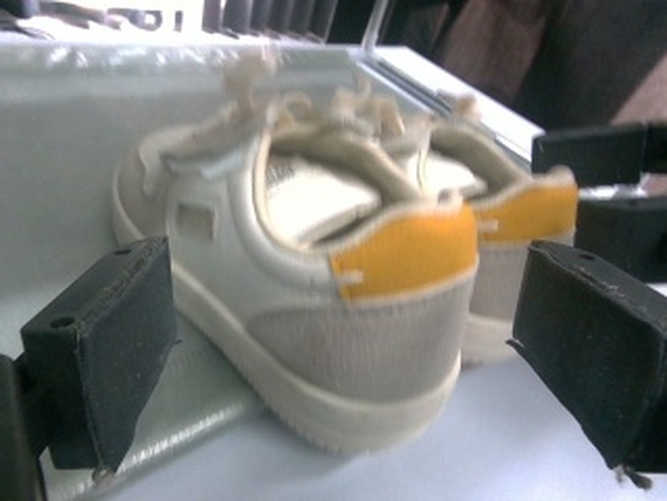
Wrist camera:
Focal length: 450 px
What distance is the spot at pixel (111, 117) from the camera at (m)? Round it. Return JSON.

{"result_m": 0.24}

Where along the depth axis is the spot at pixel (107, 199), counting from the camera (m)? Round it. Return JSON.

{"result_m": 0.19}

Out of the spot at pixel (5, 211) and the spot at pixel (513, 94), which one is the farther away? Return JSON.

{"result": "spot at pixel (513, 94)"}

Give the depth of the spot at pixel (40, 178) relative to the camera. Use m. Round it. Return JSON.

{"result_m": 0.19}

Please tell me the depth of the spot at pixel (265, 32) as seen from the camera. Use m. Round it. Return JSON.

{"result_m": 2.02}

